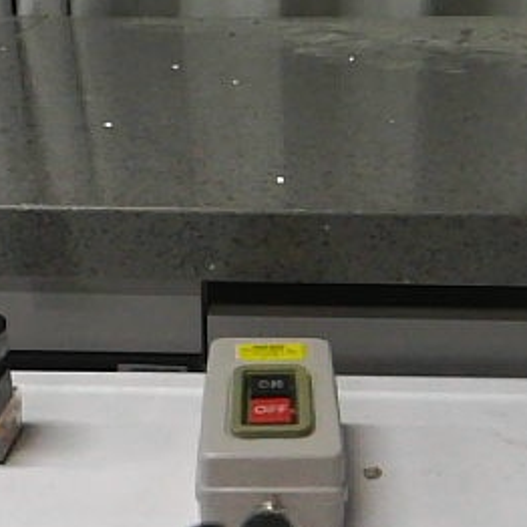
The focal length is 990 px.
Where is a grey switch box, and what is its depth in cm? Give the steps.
Pixel: (272, 457)
Edges: (200, 445), (342, 445)
Span in pixels = 342 − 200 = 142 px
True span ≈ 5.5 cm
Depth = focal length × true span / span in pixels = 990 × 5.5 / 142 = 38.3 cm
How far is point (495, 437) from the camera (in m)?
0.479
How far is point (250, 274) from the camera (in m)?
0.503
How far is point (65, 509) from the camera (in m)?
0.430
